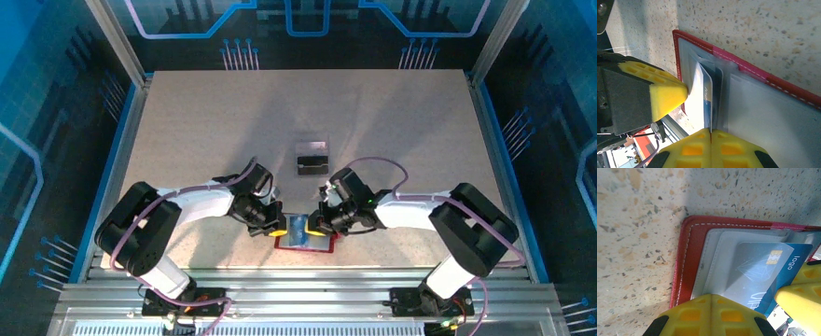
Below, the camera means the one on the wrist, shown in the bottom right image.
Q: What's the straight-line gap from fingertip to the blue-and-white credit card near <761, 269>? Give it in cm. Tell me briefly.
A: My estimate: 4.2 cm.
